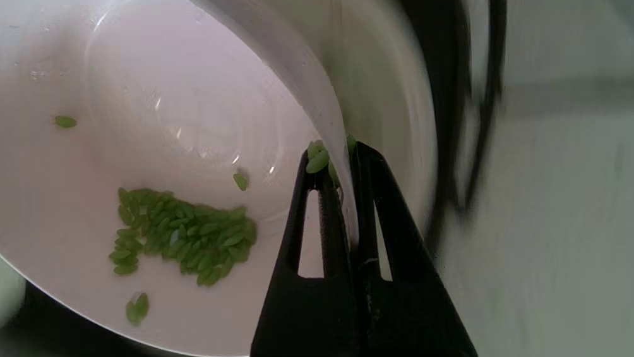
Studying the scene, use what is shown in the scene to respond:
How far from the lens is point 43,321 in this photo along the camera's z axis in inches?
16.61

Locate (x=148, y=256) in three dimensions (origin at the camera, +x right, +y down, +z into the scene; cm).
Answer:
(-7.4, 3.4, 17.5)

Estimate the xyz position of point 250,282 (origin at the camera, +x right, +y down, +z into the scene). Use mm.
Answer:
(-29, 44, 173)

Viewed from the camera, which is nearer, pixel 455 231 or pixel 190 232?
pixel 190 232

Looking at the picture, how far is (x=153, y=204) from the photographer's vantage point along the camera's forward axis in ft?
0.58

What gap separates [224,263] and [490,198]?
29.0cm

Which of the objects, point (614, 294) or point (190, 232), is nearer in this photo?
point (190, 232)

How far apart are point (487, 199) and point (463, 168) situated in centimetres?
3.6

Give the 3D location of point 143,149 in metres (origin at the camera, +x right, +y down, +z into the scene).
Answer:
(-0.075, -0.013, 0.173)

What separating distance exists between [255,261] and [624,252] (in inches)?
13.51

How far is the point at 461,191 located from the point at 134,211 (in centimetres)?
30.3

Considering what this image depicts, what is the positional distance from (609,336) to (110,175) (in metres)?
0.41

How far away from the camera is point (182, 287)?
0.17 metres

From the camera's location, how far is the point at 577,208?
1.203 feet

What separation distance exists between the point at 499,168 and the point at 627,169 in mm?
103

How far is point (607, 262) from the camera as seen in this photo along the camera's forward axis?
0.36m

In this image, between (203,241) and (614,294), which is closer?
(203,241)

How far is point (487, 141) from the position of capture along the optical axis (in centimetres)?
38.4

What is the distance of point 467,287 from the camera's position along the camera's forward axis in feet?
1.27

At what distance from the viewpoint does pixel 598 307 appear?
360mm

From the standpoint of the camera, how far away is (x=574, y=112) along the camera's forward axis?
0.37 metres
